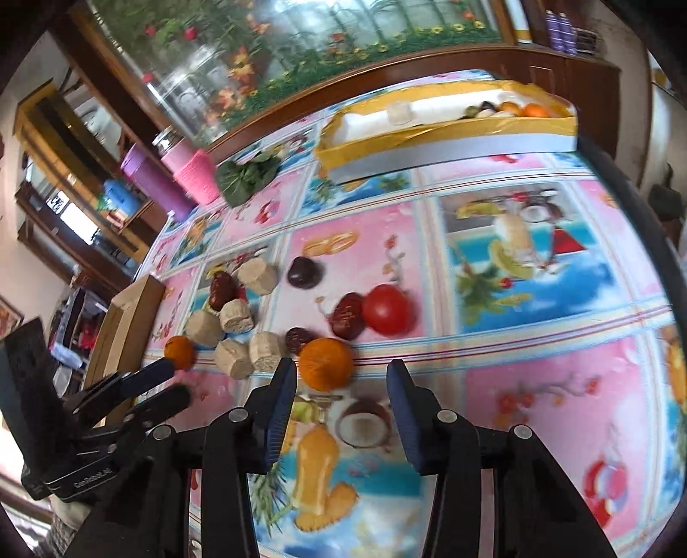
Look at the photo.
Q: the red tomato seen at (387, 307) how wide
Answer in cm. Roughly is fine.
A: That'd be about 3 centimeters.
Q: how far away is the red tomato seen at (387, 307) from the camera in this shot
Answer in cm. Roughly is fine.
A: It's about 15 centimeters away.
